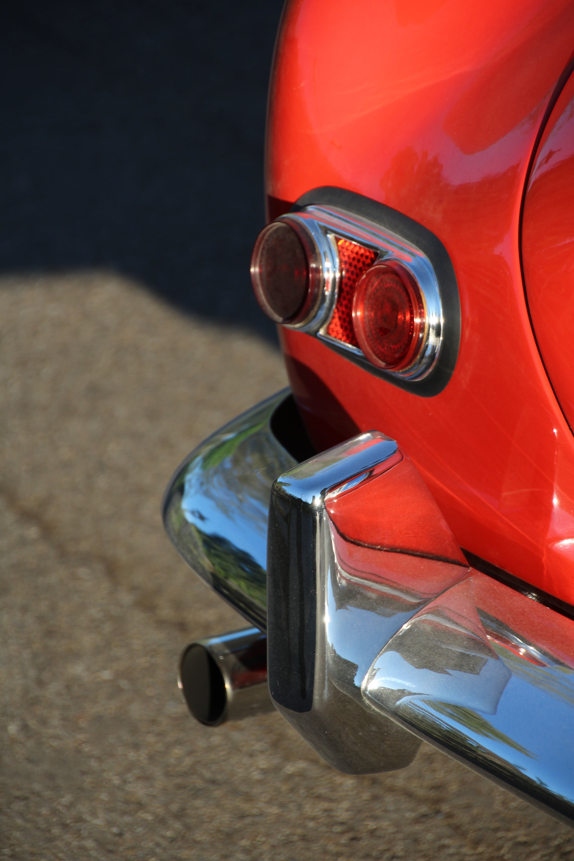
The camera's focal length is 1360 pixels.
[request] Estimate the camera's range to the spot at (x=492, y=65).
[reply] Estimated at 89.7 centimetres.
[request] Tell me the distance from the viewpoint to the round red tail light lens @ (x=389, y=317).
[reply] 93.3 centimetres from the camera.
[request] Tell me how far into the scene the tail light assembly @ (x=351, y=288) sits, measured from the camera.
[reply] About 97.3 centimetres.
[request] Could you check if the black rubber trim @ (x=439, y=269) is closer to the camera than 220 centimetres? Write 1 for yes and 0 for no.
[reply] 1
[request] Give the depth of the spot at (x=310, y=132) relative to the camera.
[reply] Close to 100.2 centimetres.
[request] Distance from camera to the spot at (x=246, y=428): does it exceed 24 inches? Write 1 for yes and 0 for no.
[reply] 1
